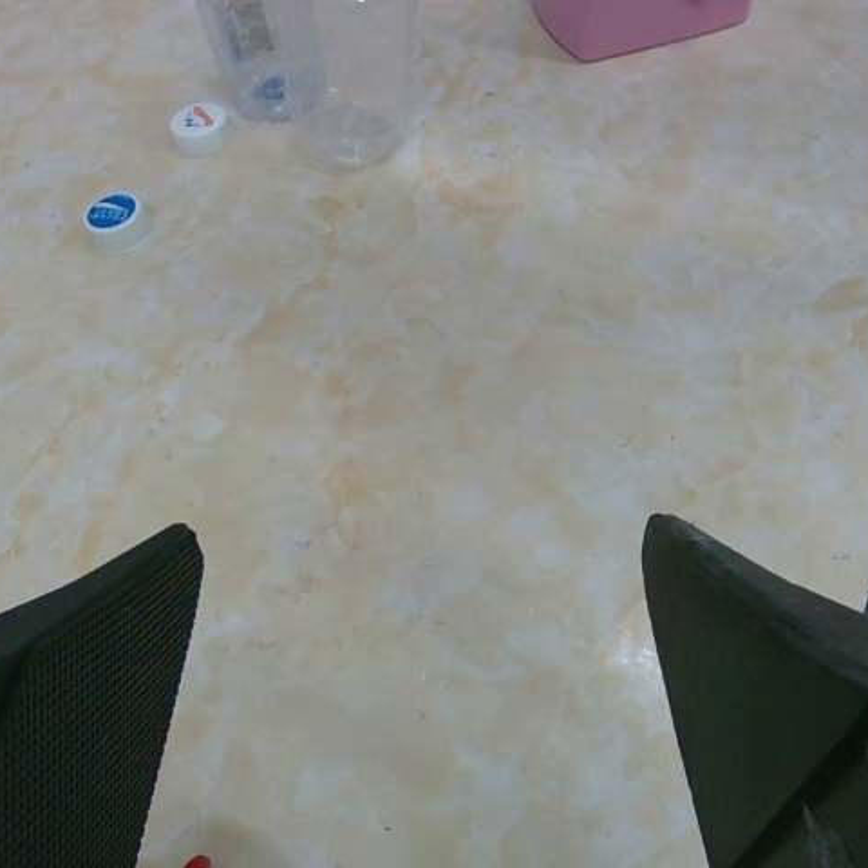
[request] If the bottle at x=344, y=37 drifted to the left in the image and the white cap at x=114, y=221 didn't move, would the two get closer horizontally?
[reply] yes
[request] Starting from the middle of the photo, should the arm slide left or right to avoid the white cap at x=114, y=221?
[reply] right
